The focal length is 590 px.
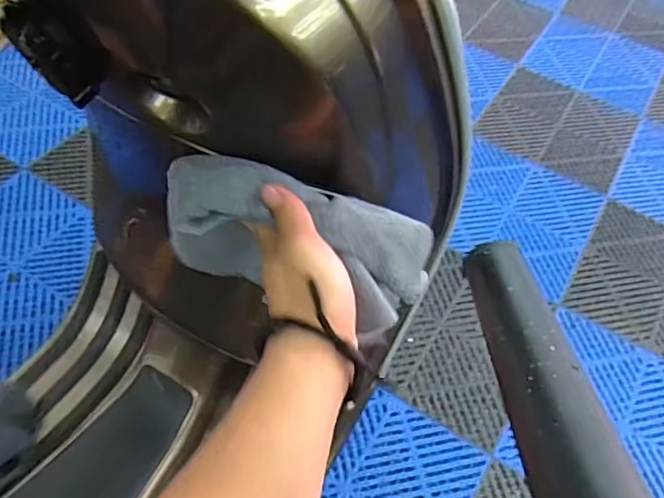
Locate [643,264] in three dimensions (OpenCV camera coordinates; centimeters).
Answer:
(70.8, 3.4, 133.5)

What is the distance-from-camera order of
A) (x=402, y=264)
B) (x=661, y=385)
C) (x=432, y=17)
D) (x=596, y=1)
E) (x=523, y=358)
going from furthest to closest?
1. (x=596, y=1)
2. (x=661, y=385)
3. (x=402, y=264)
4. (x=432, y=17)
5. (x=523, y=358)

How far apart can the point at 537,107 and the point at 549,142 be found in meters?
0.144

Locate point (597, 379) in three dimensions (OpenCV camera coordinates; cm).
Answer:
(53.2, 26.1, 117.5)

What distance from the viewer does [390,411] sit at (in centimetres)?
109.4

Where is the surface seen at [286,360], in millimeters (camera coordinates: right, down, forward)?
(-23, 57, 303)

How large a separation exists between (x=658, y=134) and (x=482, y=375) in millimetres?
924

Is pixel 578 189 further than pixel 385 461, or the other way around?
pixel 578 189

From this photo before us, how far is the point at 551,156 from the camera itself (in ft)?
4.976

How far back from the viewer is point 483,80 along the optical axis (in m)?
1.657

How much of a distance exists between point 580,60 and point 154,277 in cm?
152.1

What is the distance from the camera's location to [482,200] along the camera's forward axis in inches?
56.38

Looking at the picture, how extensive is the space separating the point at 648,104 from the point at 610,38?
11.13 inches

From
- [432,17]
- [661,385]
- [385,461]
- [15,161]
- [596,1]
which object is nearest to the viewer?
[432,17]

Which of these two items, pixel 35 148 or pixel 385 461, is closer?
pixel 385 461

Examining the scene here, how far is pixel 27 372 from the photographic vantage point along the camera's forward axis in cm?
76.2

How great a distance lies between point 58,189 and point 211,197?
110.3 centimetres

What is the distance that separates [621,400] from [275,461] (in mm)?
1082

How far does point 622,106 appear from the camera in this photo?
1.653m

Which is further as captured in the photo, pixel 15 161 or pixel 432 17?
pixel 15 161

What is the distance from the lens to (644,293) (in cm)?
129.0

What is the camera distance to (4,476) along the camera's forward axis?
0.645 m

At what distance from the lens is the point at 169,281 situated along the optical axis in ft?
2.311
